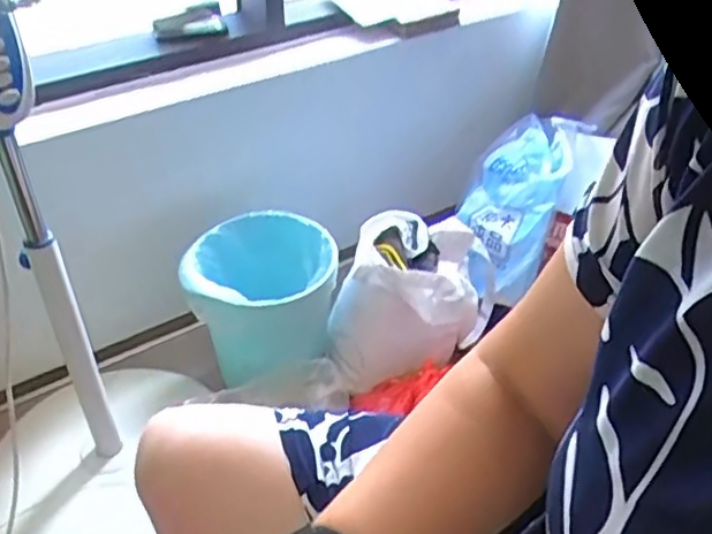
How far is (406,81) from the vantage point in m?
1.399

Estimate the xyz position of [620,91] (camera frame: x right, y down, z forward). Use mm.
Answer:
(538, -358, 1497)

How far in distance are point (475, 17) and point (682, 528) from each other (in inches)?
51.35

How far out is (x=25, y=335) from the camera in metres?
1.206

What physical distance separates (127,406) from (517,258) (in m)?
0.703

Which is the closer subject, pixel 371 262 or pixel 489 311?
pixel 371 262

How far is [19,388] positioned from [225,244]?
0.445 m

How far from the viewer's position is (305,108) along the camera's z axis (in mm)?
1329

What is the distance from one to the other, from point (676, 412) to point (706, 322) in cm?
3.0

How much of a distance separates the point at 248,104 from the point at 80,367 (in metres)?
0.534

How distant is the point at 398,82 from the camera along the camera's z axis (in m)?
1.393

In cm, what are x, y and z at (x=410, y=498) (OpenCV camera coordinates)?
(2.8, 12.0, 38.0)

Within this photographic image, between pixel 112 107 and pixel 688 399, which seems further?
pixel 112 107

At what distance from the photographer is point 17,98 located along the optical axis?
776 millimetres

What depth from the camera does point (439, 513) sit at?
0.378 m

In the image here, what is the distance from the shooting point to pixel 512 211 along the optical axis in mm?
1302

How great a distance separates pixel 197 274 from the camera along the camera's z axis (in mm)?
1123

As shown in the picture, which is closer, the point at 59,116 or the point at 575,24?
the point at 59,116

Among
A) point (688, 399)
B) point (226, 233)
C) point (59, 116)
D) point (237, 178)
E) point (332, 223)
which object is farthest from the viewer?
point (332, 223)

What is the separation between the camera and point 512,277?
128.6 centimetres

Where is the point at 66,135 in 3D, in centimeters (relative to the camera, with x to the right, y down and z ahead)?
(-43.2, -19.7, 109.7)

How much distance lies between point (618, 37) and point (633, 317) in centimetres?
154.5

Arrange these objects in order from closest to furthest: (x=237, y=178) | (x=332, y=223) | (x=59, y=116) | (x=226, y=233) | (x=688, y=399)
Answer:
(x=688, y=399)
(x=59, y=116)
(x=226, y=233)
(x=237, y=178)
(x=332, y=223)
